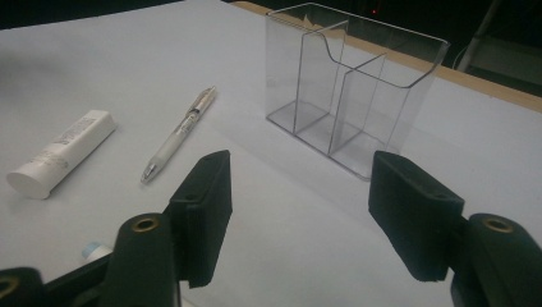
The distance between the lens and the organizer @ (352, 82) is 190 millimetres.
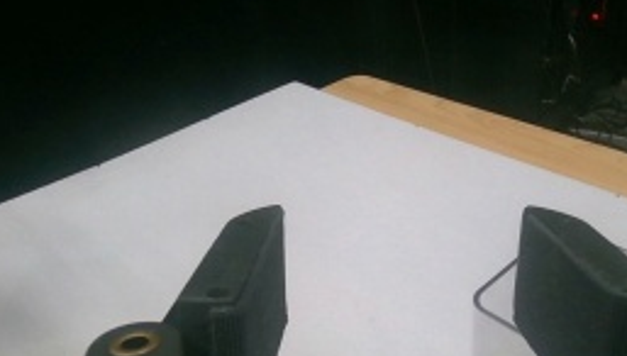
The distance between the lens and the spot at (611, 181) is 431 millimetres.
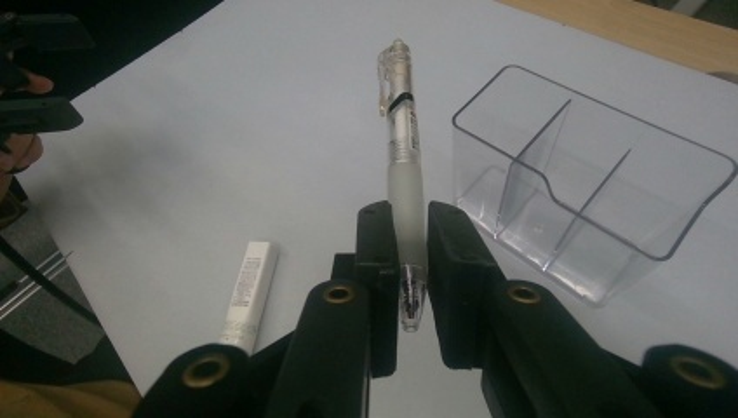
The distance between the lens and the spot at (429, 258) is 94 millimetres.
